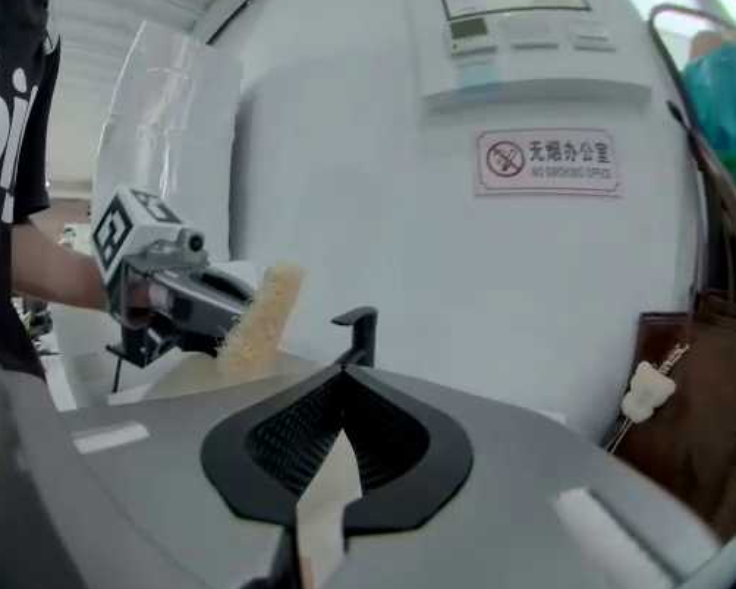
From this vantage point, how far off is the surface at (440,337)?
408mm or so.
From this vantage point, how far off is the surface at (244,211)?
596mm or so.
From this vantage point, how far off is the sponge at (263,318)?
136mm or so.
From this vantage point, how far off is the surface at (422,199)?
378mm or so.
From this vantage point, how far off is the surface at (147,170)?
316mm or so.
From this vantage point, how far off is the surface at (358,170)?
419mm or so.
